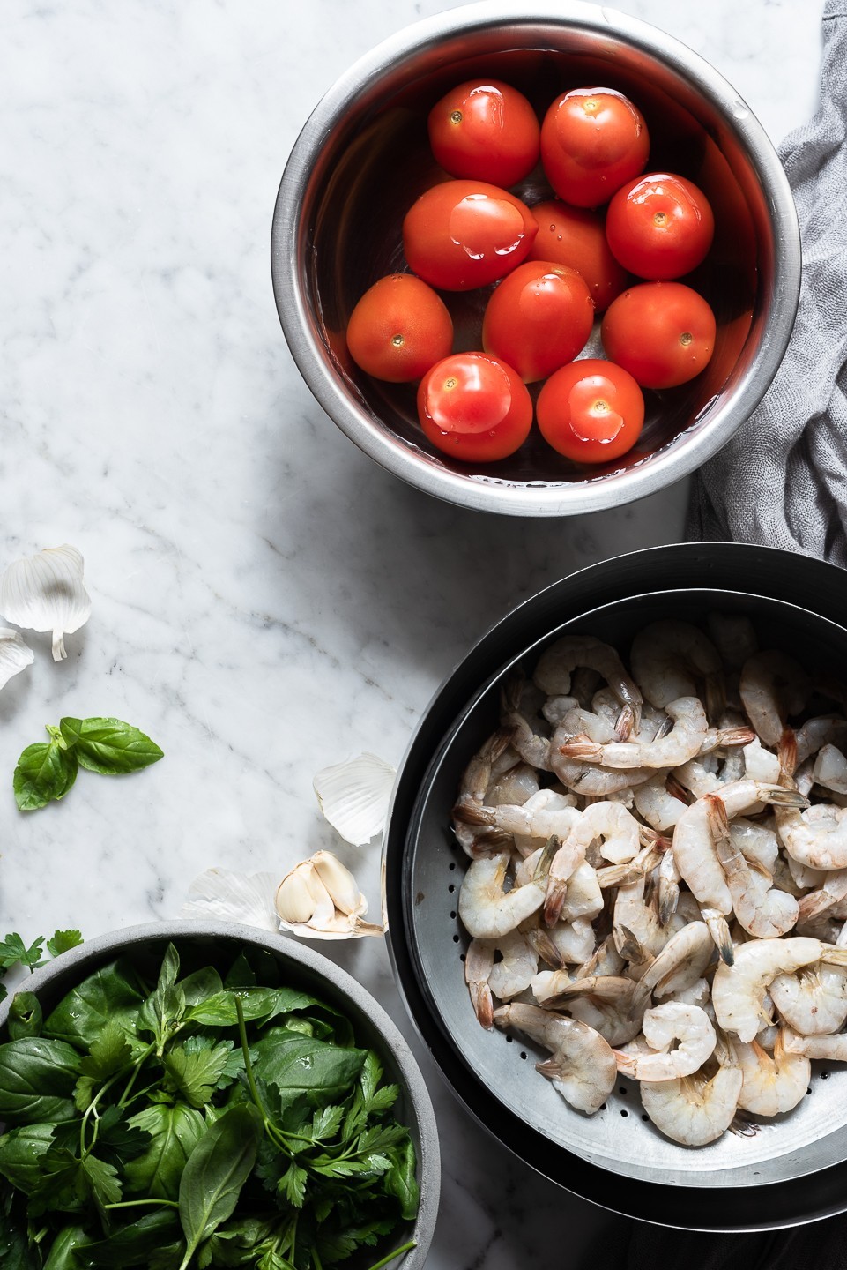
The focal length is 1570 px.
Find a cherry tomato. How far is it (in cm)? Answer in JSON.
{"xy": [466, 234], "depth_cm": 62.7}
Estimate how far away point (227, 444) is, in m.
0.701
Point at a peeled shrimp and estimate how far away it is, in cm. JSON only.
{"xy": [752, 886], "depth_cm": 63.9}
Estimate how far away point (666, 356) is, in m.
0.635
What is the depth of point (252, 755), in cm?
69.9
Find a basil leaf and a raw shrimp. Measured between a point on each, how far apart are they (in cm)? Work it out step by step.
Basil leaf: pixel (306, 1065), depth ≈ 59.9 cm
Raw shrimp: pixel (649, 750), depth ≈ 63.9 cm
Difference across the image ≈ 18.0 cm
Depth difference = 63.9 - 59.9 = 4.0 cm
Straight-line distance = sqrt(difference across the image^2 + depth difference^2) = sqrt(18.0^2 + 4.0^2) = 18.4 cm
